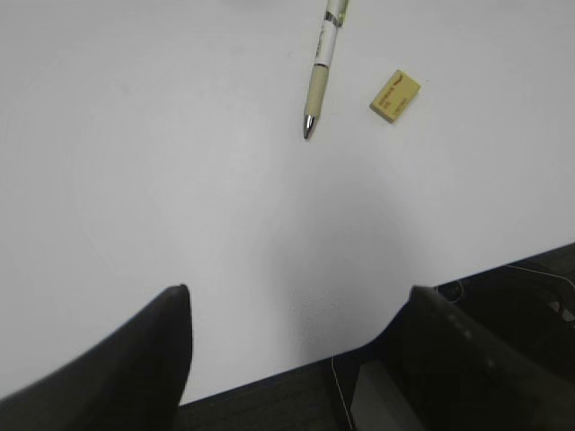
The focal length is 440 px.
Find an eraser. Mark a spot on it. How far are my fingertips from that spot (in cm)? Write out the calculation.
Where the fingertips would meet: pixel (298, 319), depth ≈ 12.0 cm
Eraser: pixel (394, 94), depth ≈ 29.7 cm
Forward = object depth − fingertip depth = 29.7 − 12.0 = 17.7 cm
Right of the fingertips ≈ 6.8 cm
Down from the fingertips ≈ -10.4 cm
Total distance = √(forward² + right² + down²) = √(17.7² + 6.8² + (-10.4)²) = 21.6 cm
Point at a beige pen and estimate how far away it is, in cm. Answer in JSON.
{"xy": [320, 77], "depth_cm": 30.5}
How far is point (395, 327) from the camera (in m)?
0.297
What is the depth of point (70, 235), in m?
0.321
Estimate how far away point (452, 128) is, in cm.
29.8
